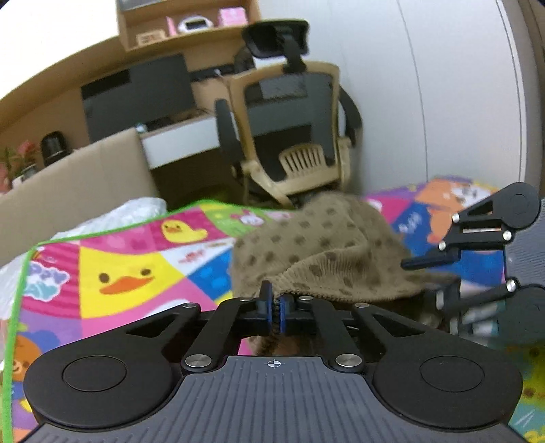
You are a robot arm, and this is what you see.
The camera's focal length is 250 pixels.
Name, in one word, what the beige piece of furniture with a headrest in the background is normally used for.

Sitting

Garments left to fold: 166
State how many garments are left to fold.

166 garments

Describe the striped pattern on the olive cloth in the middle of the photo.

It has polka dots, not stripes.

Not the pixel distance, the real one: how far is the beige office chair located at column 293, row 136 from the bright cartoon-patterned play mat located at column 112, row 276?

84.8 cm

Find the depth of pixel column 83, row 305.

30.2 cm

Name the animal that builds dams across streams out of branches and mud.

The beaver

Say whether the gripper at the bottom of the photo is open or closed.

The gripper looks closed.

